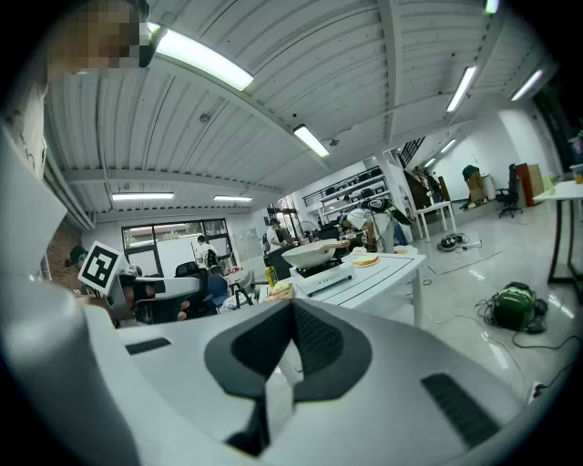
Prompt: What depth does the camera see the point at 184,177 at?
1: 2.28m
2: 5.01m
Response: 1

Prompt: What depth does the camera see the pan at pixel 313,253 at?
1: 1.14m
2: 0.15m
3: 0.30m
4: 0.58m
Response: 4

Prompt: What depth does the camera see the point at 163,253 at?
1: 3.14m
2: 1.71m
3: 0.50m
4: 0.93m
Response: 1

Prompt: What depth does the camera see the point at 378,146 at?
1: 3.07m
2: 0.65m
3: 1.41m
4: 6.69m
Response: 1

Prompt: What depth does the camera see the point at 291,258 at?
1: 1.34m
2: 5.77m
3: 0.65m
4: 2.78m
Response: 3

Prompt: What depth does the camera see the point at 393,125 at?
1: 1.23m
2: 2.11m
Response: 2

